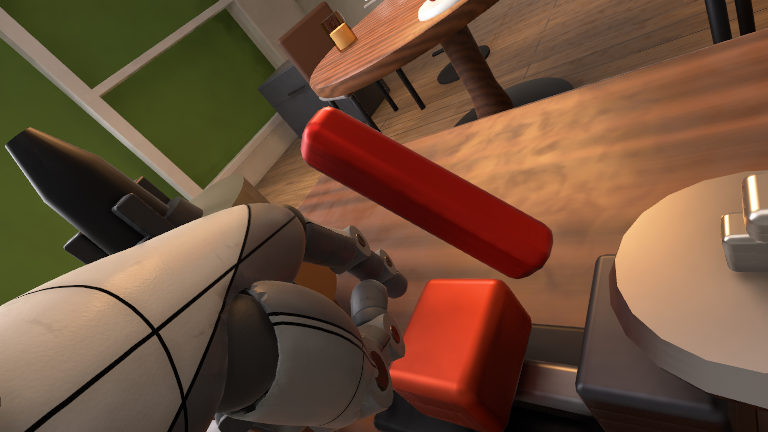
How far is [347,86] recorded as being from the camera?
146.9 cm

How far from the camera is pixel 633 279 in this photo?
114 mm

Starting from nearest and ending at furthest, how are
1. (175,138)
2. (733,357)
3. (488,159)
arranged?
(733,357) → (488,159) → (175,138)

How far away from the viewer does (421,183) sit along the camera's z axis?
0.126 metres

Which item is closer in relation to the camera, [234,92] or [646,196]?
[646,196]

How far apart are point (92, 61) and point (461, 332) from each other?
452.1cm

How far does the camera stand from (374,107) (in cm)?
357.5

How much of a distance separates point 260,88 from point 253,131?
937mm

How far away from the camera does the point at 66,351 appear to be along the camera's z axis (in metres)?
0.053

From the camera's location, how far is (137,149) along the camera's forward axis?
346.4 cm

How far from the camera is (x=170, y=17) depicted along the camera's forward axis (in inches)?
162.01

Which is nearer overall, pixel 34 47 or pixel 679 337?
pixel 679 337

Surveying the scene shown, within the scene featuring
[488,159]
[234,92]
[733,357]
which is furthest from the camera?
[234,92]

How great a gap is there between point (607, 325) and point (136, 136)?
13.301 feet

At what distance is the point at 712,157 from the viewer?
0.277 m

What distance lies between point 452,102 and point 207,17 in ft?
9.405

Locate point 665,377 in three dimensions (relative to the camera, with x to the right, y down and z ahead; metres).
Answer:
(0.084, 0.048, 0.120)

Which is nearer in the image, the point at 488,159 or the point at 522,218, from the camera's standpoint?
the point at 522,218

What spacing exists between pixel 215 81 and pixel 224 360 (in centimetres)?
490.0

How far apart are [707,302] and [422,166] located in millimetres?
82

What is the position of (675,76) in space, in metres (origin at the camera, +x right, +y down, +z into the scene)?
(0.257, -0.123, 0.356)

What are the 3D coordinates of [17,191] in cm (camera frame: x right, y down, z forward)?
(-285.0, -19.1, 313.8)

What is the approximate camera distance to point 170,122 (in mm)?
4003
